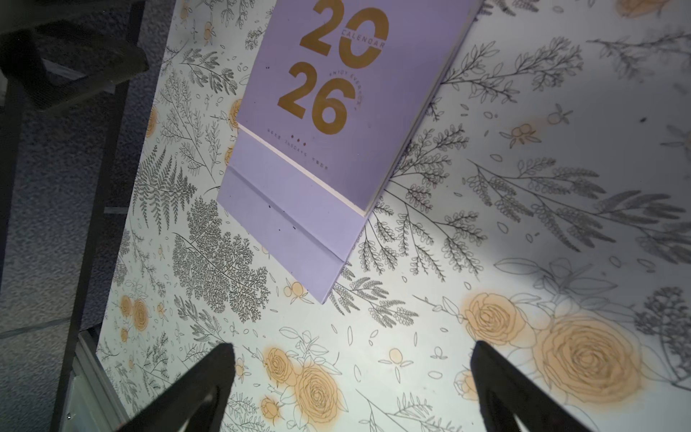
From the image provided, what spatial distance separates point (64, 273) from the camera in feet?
1.21

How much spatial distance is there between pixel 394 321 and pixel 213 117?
25.2cm

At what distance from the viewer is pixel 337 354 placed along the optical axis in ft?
0.60

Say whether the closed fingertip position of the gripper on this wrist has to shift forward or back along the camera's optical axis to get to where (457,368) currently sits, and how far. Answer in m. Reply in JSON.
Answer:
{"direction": "forward", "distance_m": 0.050}

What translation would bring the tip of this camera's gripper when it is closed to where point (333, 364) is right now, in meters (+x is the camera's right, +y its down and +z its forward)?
(-0.012, 0.053, 0.089)

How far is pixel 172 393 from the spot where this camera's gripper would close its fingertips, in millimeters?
58

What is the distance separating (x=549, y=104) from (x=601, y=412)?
14.4 cm

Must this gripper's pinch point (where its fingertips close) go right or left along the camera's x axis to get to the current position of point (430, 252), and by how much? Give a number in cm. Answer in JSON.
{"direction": "right", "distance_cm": 5.1}

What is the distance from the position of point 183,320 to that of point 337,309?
204mm

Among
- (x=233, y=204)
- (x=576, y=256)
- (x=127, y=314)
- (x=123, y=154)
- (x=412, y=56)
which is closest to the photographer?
(x=576, y=256)

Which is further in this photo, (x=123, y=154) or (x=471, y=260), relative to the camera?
(x=123, y=154)

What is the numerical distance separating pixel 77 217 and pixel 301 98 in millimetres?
407

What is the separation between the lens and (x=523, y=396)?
0.232ft

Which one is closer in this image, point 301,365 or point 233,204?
point 301,365

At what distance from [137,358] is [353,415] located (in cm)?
31.8

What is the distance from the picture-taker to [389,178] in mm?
165

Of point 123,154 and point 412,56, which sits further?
point 123,154

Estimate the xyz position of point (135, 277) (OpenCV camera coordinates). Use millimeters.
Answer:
(-286, 74, 323)

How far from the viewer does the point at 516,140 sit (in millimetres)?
133

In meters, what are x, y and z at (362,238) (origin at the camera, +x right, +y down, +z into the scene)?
(0.010, 0.014, 0.174)

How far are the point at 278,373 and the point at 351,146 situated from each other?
7.38 inches

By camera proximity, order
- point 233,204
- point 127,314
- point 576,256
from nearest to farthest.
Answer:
1. point 576,256
2. point 233,204
3. point 127,314

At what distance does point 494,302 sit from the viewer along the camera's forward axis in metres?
0.14

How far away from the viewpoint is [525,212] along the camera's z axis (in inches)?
5.14

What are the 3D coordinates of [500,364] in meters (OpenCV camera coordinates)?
(0.052, 0.047, 0.083)

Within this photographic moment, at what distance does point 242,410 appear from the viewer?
22.8 cm

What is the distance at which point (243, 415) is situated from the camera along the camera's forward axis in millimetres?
227
